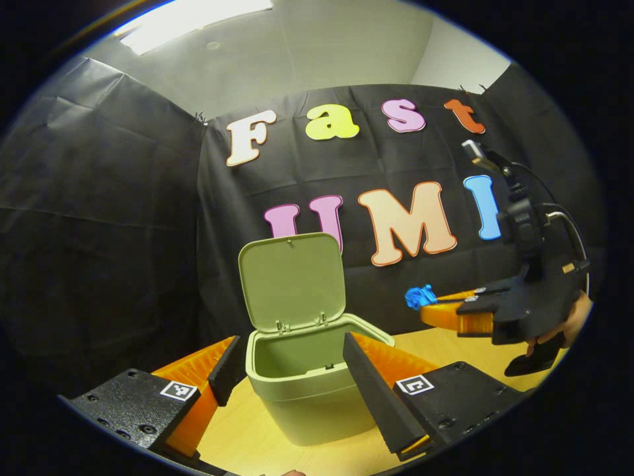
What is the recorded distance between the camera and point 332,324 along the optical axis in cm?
38.4

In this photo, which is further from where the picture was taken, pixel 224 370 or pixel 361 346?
pixel 361 346

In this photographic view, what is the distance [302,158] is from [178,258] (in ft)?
2.18

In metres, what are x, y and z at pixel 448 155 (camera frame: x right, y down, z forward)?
(0.541, -0.372, 0.665)

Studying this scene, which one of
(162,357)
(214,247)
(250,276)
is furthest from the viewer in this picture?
(214,247)

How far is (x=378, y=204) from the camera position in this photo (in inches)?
28.25

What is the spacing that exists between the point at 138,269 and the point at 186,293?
268 millimetres

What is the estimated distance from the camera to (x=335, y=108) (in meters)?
0.78

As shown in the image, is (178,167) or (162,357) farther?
(178,167)

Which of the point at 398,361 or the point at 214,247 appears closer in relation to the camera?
the point at 398,361

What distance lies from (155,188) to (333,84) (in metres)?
1.13

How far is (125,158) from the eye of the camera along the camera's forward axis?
41.8 cm

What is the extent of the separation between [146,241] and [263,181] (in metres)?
0.52

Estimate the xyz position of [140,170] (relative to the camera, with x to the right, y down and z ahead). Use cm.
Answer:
(-58.5, -26.7, 49.2)

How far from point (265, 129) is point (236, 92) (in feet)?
2.44

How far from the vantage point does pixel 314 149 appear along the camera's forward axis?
78.0cm

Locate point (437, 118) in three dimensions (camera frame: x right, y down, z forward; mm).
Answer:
(556, -592, 673)

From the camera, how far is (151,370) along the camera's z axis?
39.3 cm

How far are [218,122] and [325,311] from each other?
1.11 m

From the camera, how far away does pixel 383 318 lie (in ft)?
2.32

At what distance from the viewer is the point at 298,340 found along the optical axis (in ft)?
1.23

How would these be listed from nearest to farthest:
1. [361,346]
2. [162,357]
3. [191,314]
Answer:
[361,346]
[162,357]
[191,314]

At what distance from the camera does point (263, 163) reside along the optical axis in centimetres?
81.3
